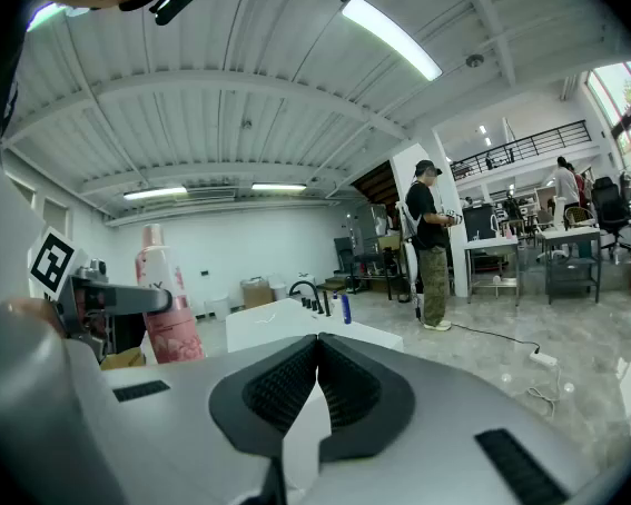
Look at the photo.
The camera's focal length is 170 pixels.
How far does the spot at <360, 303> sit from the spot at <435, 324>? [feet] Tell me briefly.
The distance is about 5 feet.
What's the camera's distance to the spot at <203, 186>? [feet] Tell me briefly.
The spot at <203, 186> sits about 10 feet away.
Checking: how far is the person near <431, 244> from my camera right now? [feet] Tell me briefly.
Looks like 4 feet.
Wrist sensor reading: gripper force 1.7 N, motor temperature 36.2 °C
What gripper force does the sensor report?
1.7 N
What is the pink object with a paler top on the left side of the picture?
It looks like a pink bottle.
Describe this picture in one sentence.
A wide-angle view past a gripper shows a large white-walled workspace with people standing around, desks, chairs and a white table.
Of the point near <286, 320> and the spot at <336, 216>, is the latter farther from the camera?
Yes.
